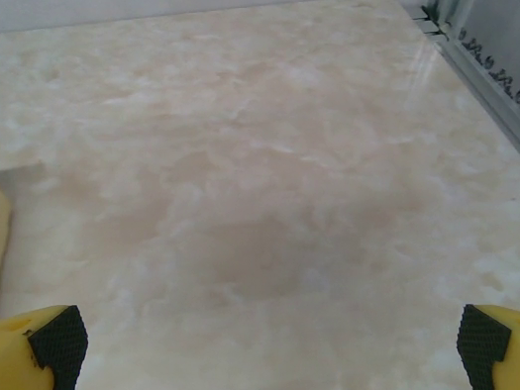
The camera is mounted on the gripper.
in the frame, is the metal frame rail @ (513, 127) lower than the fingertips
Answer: no
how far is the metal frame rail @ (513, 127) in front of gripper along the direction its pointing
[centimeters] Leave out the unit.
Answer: 27.5
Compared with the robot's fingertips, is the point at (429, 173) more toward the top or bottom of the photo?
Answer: top
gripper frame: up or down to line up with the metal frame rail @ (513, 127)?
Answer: down
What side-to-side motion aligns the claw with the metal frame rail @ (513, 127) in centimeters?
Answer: 22.7 right
